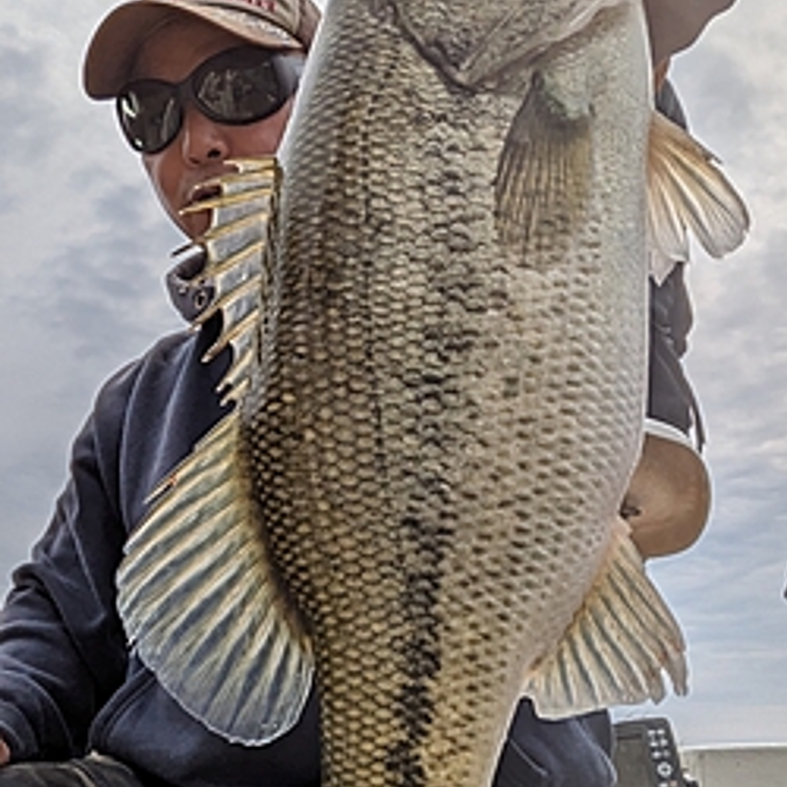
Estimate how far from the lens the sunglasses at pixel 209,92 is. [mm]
~1378 millimetres
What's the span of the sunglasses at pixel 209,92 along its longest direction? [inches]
~6.0 inches
